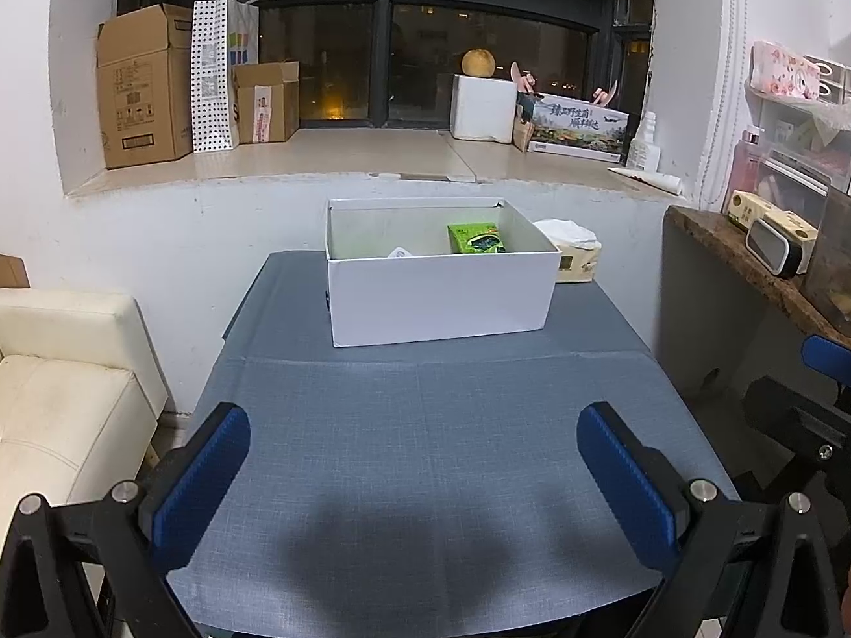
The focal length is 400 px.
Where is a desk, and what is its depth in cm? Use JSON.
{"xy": [423, 424], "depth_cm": 38.7}
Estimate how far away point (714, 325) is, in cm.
99.6
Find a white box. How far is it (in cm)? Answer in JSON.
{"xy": [439, 298], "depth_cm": 47.1}
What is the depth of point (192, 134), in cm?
83.9
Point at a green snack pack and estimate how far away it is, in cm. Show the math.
Pixel: (474, 237)
Opposite edges: (449, 239), (499, 237)
Size in the image = sqrt((499 - 449)^2 + (239 - 237)^2) = 50 px
Physical size: about 8.1 cm
Depth = focal length * physical size / size in the image = 400 * 8.1 / 50 = 64.8 cm
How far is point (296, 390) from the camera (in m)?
0.414
